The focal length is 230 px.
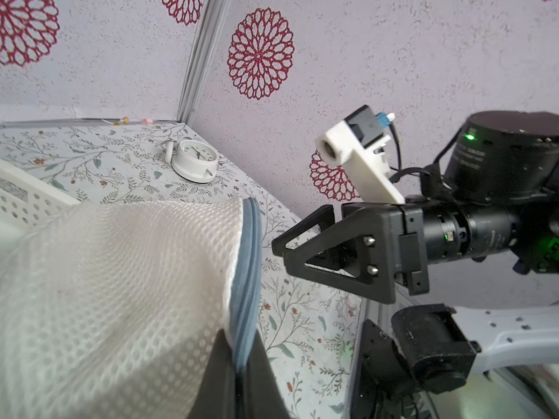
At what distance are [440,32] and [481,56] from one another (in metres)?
0.083

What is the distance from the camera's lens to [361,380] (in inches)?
15.28

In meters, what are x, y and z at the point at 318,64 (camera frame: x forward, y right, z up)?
(0.599, 0.090, 0.336)

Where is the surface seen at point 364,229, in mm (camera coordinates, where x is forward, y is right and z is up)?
(182, 59, -13)

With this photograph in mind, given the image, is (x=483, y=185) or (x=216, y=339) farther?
(x=483, y=185)

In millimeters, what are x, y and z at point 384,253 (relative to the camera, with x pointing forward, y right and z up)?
(179, 71, -29)

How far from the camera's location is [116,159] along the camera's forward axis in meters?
0.446

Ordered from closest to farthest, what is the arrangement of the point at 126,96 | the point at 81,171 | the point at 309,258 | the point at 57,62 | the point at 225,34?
1. the point at 309,258
2. the point at 81,171
3. the point at 57,62
4. the point at 126,96
5. the point at 225,34

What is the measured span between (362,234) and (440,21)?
0.538m

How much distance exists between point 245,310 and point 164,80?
756 mm

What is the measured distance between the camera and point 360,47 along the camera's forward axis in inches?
22.02

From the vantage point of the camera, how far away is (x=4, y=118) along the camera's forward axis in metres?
0.368

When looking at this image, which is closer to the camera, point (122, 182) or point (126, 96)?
point (122, 182)

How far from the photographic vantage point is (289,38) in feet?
1.978

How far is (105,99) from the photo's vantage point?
0.528 meters

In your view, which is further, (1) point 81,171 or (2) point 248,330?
(1) point 81,171

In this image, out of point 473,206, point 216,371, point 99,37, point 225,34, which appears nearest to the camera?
point 216,371

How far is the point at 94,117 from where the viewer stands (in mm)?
526

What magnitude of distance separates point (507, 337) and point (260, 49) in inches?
27.96

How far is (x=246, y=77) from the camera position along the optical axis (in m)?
0.670

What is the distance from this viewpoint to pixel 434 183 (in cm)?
22.8

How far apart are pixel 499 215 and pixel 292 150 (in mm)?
516

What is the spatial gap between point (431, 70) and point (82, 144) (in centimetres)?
72.5
